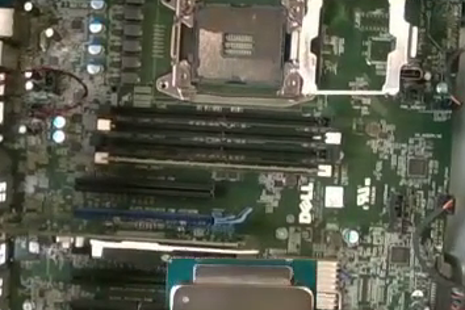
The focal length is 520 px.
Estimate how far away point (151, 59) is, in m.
0.337
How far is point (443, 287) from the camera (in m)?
0.339
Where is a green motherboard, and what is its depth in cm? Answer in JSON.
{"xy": [235, 95], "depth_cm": 33.7}
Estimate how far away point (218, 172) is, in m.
0.340
